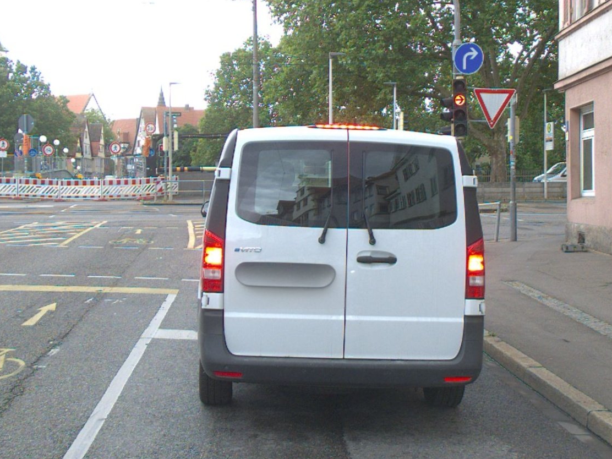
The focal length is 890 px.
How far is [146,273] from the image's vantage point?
13.8m

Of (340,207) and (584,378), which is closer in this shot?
(340,207)

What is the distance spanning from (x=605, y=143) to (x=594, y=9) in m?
2.59

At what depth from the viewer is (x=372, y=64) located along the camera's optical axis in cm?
4123

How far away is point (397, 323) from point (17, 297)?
6887mm

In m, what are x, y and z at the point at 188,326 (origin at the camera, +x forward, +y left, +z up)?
(9.49, 1.25, -0.98)

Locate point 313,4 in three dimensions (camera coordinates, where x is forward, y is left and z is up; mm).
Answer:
(43737, -389, 10630)

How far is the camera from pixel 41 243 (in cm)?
1840

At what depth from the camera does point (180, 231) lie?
22525mm

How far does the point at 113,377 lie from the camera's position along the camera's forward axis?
700 cm

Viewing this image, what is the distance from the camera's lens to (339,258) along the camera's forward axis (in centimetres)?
545

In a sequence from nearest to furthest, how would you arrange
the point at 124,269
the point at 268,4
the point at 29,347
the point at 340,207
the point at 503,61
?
1. the point at 340,207
2. the point at 29,347
3. the point at 124,269
4. the point at 268,4
5. the point at 503,61

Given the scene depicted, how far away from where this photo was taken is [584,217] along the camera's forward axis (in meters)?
18.3

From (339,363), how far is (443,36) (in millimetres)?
41723

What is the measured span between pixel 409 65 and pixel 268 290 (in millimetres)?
37427

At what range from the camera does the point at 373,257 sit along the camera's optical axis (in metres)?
5.41

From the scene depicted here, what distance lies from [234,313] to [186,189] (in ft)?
140

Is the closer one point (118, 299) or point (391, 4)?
point (118, 299)

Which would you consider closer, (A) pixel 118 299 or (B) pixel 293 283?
(B) pixel 293 283

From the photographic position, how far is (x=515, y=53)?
50918mm

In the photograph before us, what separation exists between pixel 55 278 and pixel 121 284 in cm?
109

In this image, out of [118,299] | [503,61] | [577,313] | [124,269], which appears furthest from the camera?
[503,61]

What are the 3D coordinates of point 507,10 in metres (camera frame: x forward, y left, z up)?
(43.57, -9.93, 10.32)
